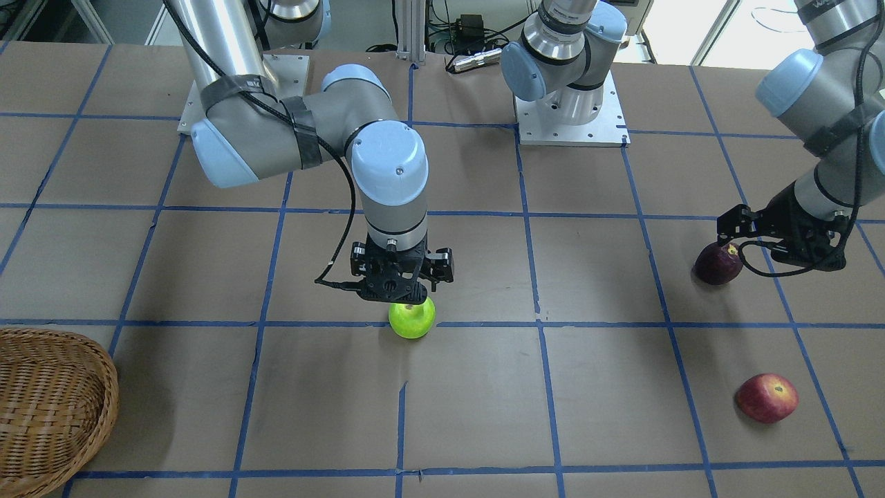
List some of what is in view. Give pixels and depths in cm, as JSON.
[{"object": "woven wicker basket", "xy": [59, 391], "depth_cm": 75.1}, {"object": "aluminium frame post", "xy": [411, 13], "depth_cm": 108.8}]
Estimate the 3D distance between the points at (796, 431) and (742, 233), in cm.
34.9
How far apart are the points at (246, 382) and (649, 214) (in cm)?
82.9
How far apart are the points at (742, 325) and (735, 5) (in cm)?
142.1
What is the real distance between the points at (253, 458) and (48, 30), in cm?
274.6
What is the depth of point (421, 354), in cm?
82.9
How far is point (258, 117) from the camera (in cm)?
51.5
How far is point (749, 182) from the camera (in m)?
1.051
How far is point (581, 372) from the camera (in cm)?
82.7
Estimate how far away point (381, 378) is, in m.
0.804
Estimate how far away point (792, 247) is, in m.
0.630
